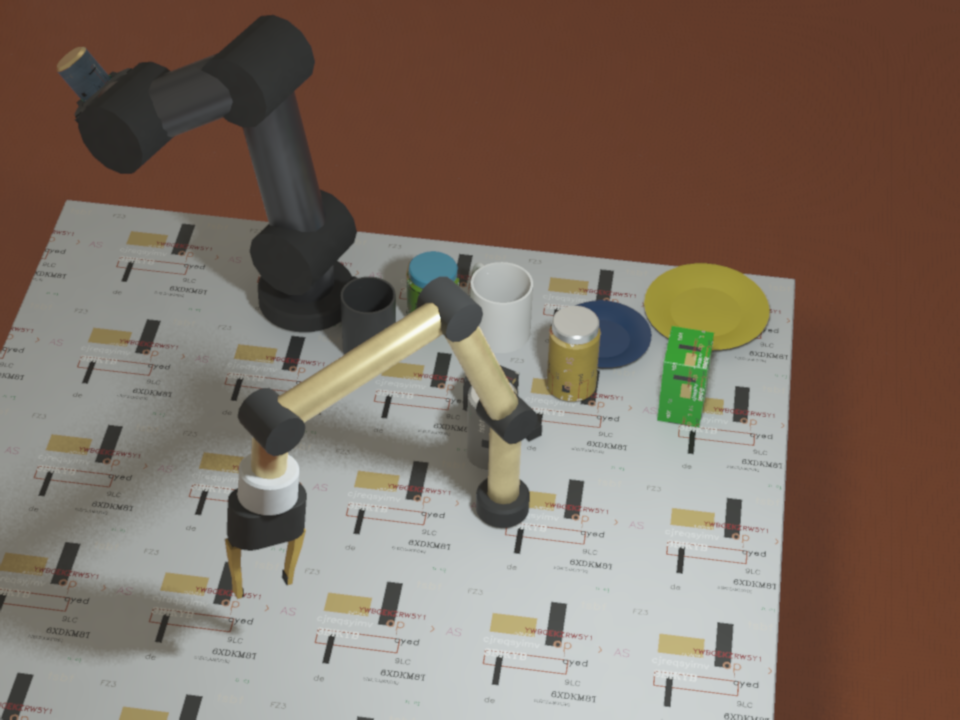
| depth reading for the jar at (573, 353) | 289 cm |
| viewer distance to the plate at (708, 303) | 310 cm |
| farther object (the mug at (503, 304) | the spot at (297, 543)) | The mug at (503, 304) |
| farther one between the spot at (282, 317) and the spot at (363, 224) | The spot at (363, 224) |
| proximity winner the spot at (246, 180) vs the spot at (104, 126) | The spot at (104, 126) |
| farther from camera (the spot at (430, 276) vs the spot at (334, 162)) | The spot at (334, 162) |
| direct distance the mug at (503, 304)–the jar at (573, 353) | 14 cm |
